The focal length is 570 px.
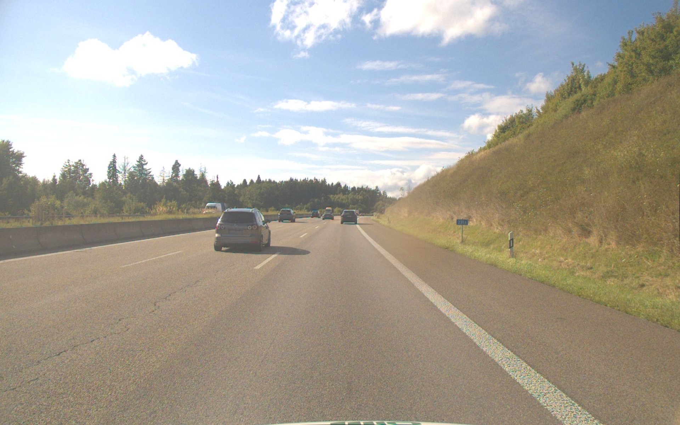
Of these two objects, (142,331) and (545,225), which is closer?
(142,331)

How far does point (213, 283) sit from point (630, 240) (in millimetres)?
11931

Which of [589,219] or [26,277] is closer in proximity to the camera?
[26,277]

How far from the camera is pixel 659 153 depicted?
20999 mm

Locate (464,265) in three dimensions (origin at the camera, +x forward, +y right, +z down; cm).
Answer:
(1648, 344, 155)

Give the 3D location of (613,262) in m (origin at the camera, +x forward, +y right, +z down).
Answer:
(16.18, 7.59, 1.45)

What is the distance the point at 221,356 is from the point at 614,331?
5063 mm

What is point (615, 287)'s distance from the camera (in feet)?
38.2

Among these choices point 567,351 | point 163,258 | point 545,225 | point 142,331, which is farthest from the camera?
point 545,225

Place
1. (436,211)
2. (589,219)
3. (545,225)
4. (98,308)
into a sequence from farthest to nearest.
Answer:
(436,211) → (545,225) → (589,219) → (98,308)

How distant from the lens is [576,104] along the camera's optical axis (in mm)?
52506

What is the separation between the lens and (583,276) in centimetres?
1346

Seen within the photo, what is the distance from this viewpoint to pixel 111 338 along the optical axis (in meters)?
6.97

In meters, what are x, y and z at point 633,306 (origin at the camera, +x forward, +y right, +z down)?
(9.28, 4.67, 1.51)

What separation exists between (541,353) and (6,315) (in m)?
7.27

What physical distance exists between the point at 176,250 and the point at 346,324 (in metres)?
14.9

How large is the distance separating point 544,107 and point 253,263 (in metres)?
60.2

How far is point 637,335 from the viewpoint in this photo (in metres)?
7.28

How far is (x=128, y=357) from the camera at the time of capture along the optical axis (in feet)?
19.6

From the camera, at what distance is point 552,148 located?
4136 centimetres

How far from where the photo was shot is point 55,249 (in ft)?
68.5

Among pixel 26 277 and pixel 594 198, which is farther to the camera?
pixel 594 198

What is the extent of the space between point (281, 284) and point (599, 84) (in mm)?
44528
